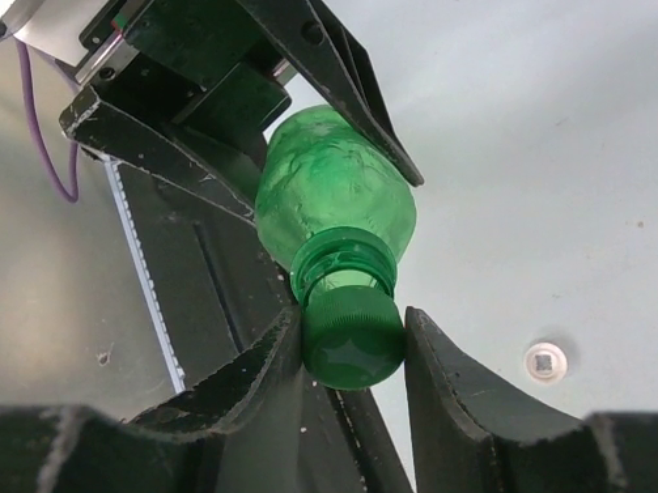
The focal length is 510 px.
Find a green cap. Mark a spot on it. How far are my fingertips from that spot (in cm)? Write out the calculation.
Where the fingertips would meet: pixel (354, 320), depth ~ 14.9 cm
Green cap: pixel (355, 334), depth ~ 13.2 cm
Forward = object depth - fingertip depth = 13.2 - 14.9 = -1.7 cm
Right of the fingertips ~ 0.0 cm
Down from the fingertips ~ 0.2 cm
Straight-line distance = sqrt(forward**2 + right**2 + down**2) = sqrt((-1.7)**2 + 0.0**2 + 0.2**2) = 1.7 cm
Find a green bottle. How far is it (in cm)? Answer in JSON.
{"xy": [336, 213], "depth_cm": 18.2}
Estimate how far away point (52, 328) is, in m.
0.49
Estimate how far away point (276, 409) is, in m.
0.08
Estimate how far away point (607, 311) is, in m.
0.39
